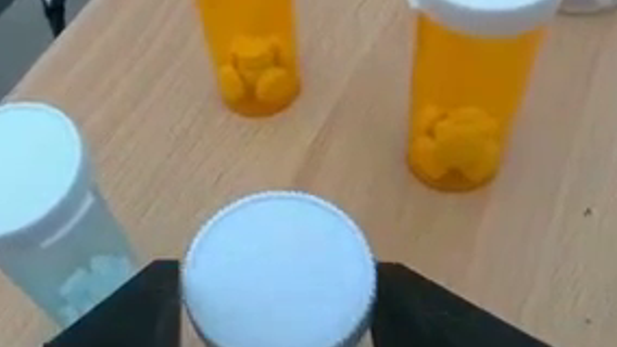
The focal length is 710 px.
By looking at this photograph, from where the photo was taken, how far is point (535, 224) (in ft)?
0.535

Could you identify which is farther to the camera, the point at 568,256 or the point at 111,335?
the point at 568,256

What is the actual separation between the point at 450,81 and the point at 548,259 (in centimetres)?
4.6

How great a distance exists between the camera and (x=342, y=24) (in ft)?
0.657

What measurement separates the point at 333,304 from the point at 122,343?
0.031m

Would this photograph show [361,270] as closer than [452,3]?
Yes

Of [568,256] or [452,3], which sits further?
[568,256]

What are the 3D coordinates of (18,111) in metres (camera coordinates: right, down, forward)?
(-0.049, -0.010, 0.113)

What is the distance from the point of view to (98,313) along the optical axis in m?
0.084

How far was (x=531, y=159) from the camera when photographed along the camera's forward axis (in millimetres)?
173

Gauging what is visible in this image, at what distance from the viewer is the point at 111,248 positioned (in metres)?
0.130

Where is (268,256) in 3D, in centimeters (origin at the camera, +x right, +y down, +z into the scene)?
(-0.6, 1.2, 10.0)

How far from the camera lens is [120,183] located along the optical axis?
0.175 m

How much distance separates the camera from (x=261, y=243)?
0.101 m

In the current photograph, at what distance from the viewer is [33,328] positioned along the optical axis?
0.155 m

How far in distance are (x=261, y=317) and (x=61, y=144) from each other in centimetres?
4.3

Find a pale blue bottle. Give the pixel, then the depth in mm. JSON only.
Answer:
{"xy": [281, 315], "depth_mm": 95}

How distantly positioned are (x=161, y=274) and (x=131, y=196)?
3.10 inches
